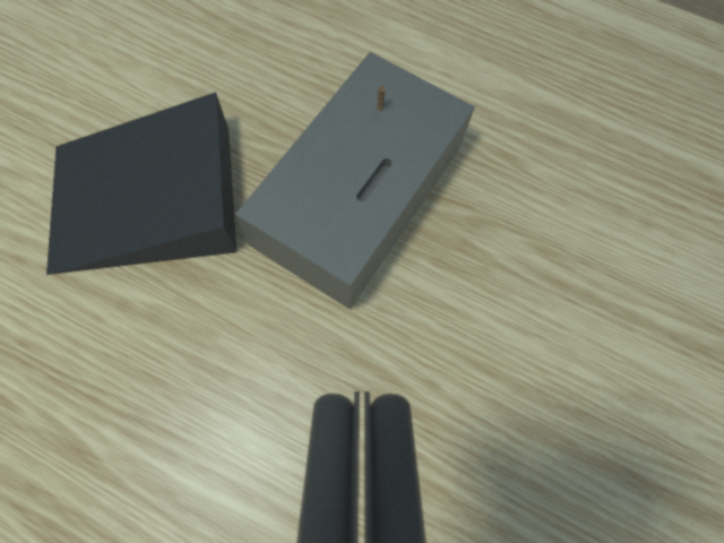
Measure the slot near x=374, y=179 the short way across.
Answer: 0.7 centimeters.
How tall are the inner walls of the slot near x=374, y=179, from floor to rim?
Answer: 0.9 centimeters.
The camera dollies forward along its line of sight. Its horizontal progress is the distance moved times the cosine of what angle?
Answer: 69 degrees.
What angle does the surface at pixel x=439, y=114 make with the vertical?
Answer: 90 degrees.
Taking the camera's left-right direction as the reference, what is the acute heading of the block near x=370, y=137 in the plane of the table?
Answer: 57 degrees.
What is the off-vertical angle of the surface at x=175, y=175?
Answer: 72 degrees.
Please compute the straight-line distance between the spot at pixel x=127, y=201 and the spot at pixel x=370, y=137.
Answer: 16.6 centimeters.
